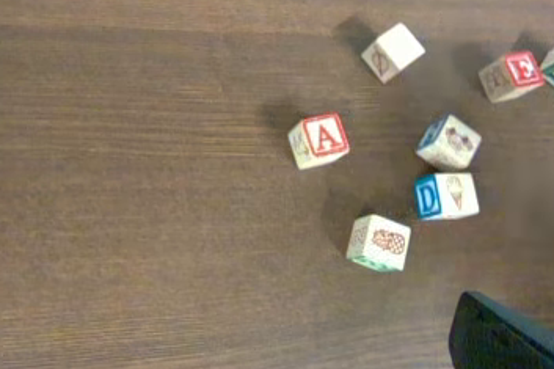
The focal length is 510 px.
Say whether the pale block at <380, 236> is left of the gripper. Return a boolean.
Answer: False
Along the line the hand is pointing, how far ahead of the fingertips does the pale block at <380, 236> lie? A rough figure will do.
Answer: 0.22 m
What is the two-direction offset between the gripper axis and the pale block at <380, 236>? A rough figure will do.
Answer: Right by 0.12 m and down by 0.14 m
